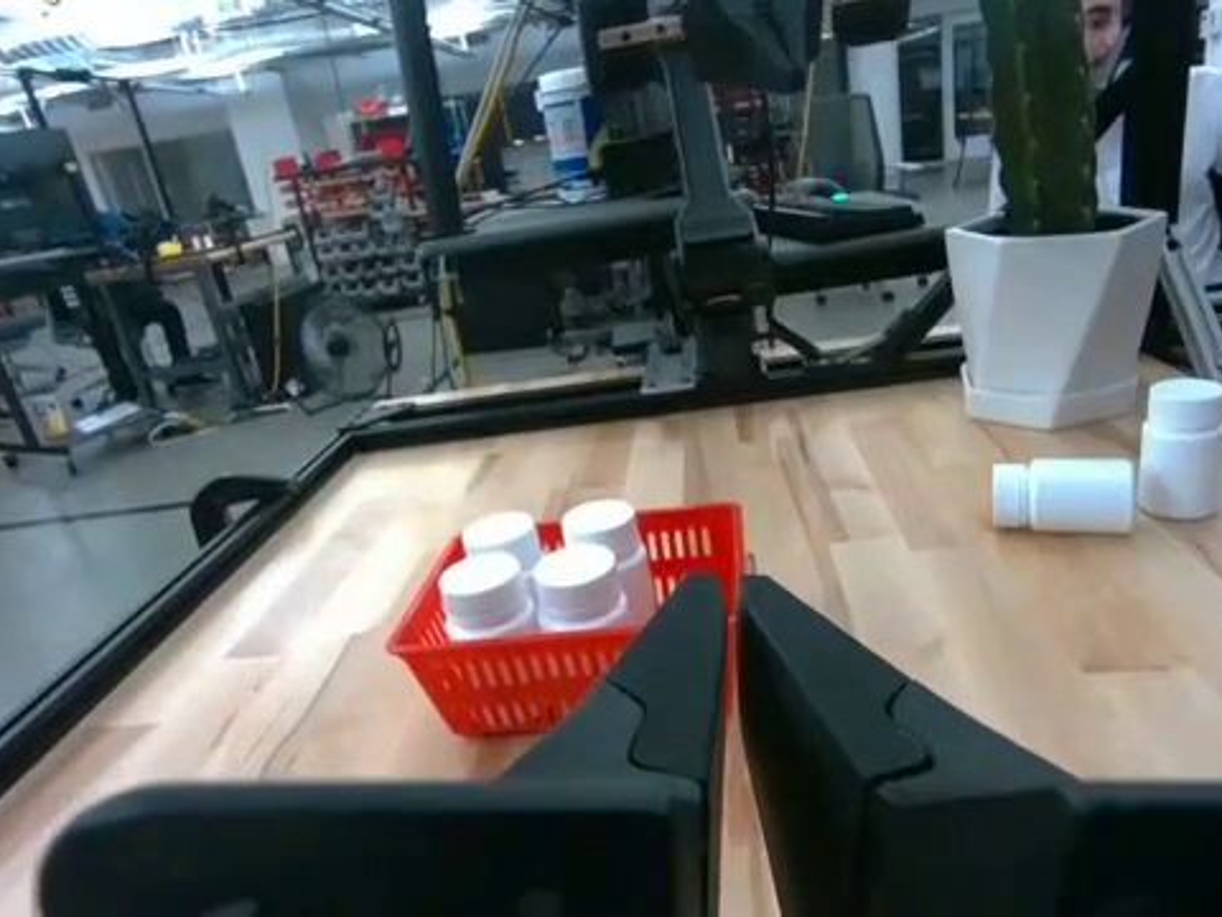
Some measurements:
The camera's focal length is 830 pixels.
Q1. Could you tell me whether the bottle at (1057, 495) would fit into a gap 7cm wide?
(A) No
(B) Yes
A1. B

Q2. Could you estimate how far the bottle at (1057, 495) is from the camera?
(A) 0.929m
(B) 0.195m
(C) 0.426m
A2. C

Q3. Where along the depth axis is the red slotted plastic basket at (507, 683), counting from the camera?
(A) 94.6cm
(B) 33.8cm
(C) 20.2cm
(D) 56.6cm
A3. B

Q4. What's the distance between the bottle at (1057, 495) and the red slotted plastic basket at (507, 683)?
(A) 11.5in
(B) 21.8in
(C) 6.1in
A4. A

